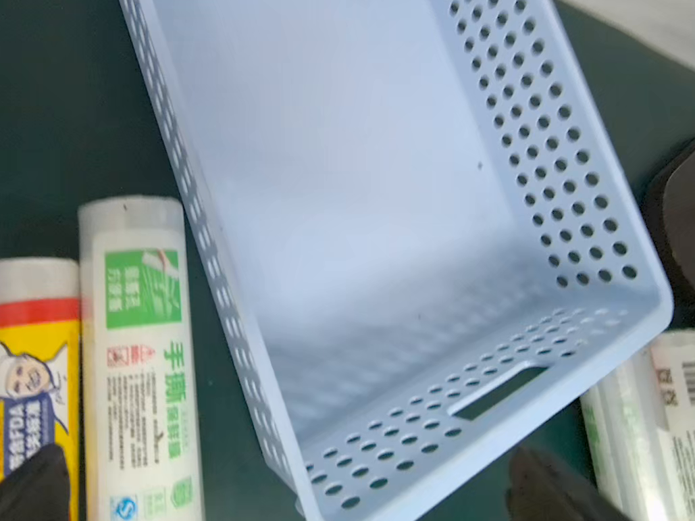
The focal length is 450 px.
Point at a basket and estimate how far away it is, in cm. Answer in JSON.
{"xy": [435, 274], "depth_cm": 30.0}
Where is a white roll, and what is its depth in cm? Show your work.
Position in the image: (138, 350)
Edges: (84, 417), (196, 415)
Size in pixels = sqrt((196 - 84)**2 + (417 - 415)**2) = 112 px
Actual size ~ 4.6 cm
Depth = focal length * actual size / size in pixels = 450 * 4.6 / 112 = 18.5 cm
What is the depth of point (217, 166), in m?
0.264
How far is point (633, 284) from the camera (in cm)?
27.7
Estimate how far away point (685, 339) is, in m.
0.322
